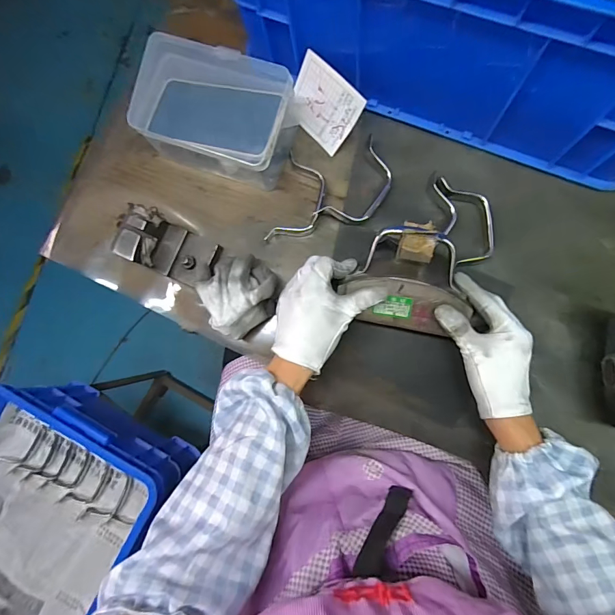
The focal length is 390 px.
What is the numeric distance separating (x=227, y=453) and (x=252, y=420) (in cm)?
3.6

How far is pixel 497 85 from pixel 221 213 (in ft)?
1.154

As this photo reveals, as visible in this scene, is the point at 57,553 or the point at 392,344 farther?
the point at 57,553

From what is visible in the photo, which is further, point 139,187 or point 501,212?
point 139,187

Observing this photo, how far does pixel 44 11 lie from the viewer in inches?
61.89

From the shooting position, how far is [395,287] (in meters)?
0.393

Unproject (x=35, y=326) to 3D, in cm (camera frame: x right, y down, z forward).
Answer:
(-95.1, 6.8, 135.3)

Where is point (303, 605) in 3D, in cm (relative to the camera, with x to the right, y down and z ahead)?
(-0.2, 19.6, 25.5)

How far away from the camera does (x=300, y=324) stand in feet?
1.240

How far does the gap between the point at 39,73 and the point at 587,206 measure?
6.876 feet

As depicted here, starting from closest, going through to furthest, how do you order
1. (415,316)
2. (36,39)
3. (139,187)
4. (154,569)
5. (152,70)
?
1. (154,569)
2. (415,316)
3. (152,70)
4. (139,187)
5. (36,39)

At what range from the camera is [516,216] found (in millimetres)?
461

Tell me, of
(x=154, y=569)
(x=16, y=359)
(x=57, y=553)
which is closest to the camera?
(x=154, y=569)

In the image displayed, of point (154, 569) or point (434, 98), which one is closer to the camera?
point (154, 569)

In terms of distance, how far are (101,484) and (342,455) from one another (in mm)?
467

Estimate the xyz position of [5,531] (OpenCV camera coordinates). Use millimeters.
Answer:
(-524, 390, 671)

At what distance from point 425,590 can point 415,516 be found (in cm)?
10.3

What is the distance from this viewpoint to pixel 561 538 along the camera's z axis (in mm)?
333

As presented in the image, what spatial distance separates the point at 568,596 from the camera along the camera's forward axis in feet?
1.061

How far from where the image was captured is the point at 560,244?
45.8 centimetres

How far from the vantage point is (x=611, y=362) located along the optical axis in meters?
0.397

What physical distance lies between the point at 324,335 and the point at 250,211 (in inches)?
8.52

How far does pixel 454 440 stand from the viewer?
1.453ft
